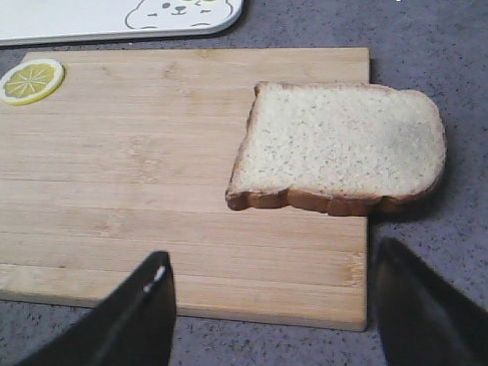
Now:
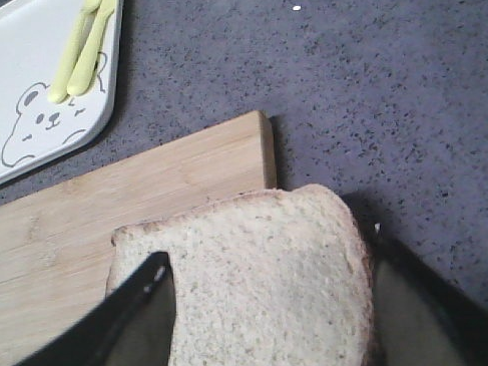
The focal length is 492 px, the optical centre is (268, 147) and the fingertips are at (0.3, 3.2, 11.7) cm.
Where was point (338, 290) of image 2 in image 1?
[423, 145]
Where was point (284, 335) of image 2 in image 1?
[384, 158]
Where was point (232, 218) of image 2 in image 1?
[353, 95]
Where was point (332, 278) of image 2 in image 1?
[420, 139]
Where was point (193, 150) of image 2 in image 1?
[313, 58]
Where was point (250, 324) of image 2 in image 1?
[361, 149]
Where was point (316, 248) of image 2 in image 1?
[411, 122]
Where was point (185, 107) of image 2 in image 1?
[299, 34]
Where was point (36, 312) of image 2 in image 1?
[171, 120]
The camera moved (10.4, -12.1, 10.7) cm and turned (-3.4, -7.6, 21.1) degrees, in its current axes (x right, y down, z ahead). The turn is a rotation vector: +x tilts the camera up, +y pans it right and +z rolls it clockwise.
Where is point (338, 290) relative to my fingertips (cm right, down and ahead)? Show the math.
Match in image 1: (423, 145)
Lens distortion: small
With the camera's turn undone = (423, 145) rotated by (3.4, 7.6, -21.1) degrees = (480, 44)
Shift in y = 44 - 290 = -246 px
Pixels from centre = 44 - 147 = -103 px
Depth = (focal length · move down - pixels from centre · move ahead) / shift = (492 · (-12.1) - (-103) · 10.7) / (-246) = (-5953.2 - (-1102.1)) / (-246) = -4851.1 / (-246) = 19.7 cm
Right of the camera = (x - centre x) · depth / focal length = (338 - 268) · 19.7 / 492 = 2.8 cm
Down from the camera = (y - centre y) · depth / focal length = (290 - 147) · 19.7 / 492 = 5.7 cm
Offset = (right, down, depth) - fingertips = (2.8, 5.7, 19.7) - (0.3, 3.2, 11.7) = (2.5, 2.5, 8.0) cm
Between the fingers? no
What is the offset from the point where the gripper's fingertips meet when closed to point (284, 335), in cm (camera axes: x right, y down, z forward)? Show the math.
Match in image 1: (384, 158)
Lens distortion: small
With the camera's turn undone = (384, 158) rotated by (3.4, 7.6, -21.1) degrees = (445, 73)
Shift in y = 73 - 335 = -262 px
Pixels from centre = 73 - 147 = -74 px
Depth = (focal length · move down - pixels from centre · move ahead) / shift = (492 · (-12.1) - (-74) · 10.7) / (-262) = (-5953.2 - (-791.8)) / (-262) = -5161.4 / (-262) = 19.7 cm
Right of the camera = (x - centre x) · depth / focal length = (284 - 268) · 19.7 / 492 = 0.6 cm
Down from the camera = (y - centre y) · depth / focal length = (335 - 147) · 19.7 / 492 = 7.5 cm
Offset = (right, down, depth) - fingertips = (0.6, 7.5, 19.7) - (0.3, 3.2, 11.7) = (0.3, 4.3, 8.0) cm
Between the fingers? no
